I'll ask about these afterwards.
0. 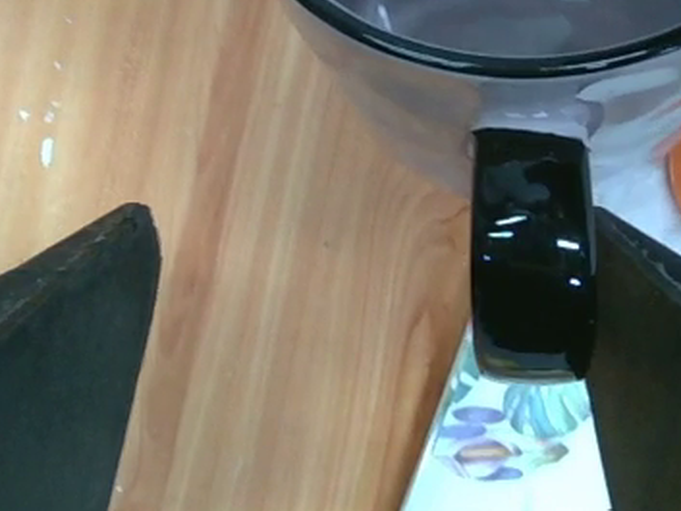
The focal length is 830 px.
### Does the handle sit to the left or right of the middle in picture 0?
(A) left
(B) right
(B) right

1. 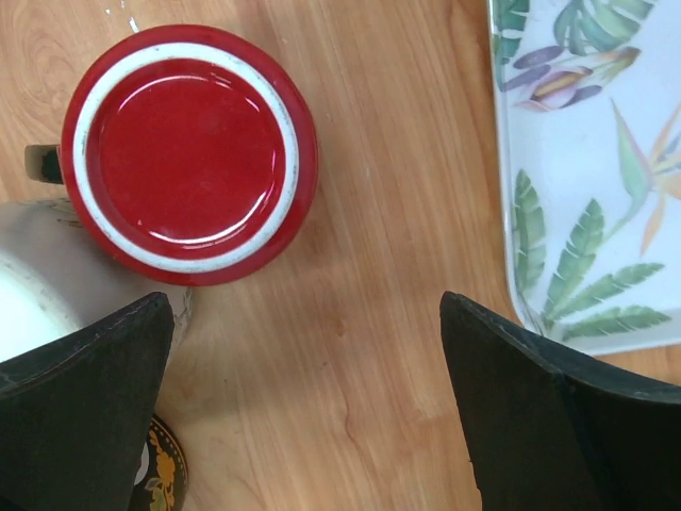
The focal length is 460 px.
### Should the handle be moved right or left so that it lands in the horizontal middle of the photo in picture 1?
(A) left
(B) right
(B) right

